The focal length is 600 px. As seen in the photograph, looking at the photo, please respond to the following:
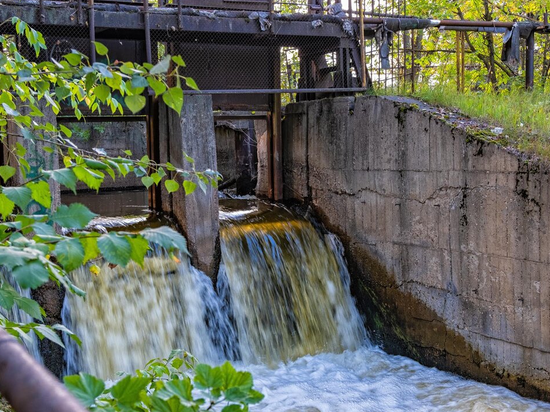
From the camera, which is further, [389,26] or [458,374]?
[389,26]

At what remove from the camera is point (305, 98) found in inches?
427

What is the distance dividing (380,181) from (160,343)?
3.70m

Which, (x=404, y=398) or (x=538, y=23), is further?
(x=538, y=23)

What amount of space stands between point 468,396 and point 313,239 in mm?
3346

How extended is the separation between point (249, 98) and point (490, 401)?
20.9ft

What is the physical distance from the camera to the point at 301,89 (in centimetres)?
963

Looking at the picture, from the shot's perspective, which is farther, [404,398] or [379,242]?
[379,242]

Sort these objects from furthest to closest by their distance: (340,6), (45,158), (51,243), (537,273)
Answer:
(340,6) → (45,158) → (537,273) → (51,243)

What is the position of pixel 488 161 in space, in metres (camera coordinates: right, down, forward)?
(2.45, -0.52, 6.81)

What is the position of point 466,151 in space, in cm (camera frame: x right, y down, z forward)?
(227, -65, 707)

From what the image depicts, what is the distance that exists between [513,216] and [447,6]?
8.60 m

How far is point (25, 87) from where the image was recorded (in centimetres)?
311

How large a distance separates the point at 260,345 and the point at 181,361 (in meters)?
5.24

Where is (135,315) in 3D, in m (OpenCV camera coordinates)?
(-1.70, 1.35, 7.34)

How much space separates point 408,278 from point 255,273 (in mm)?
2085

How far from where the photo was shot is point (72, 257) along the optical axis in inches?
58.4

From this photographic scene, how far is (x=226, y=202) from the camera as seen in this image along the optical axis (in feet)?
37.2

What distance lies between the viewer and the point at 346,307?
8.68m

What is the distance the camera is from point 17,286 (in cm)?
693

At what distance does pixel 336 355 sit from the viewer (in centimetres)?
814

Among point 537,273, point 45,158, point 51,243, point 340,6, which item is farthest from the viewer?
point 340,6

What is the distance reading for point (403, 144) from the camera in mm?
8004
